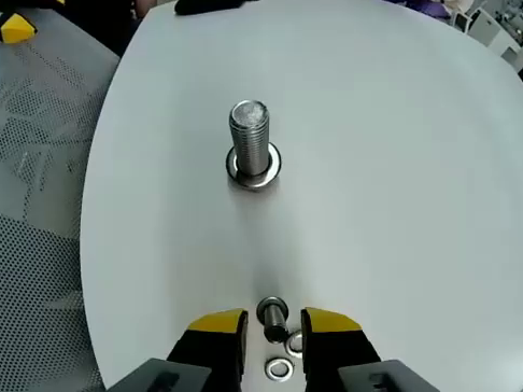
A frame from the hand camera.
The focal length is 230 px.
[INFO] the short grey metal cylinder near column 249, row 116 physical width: 18 millimetres
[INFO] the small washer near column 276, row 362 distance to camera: 129 millimetres
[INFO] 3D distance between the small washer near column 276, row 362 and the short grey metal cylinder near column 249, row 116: 150 millimetres
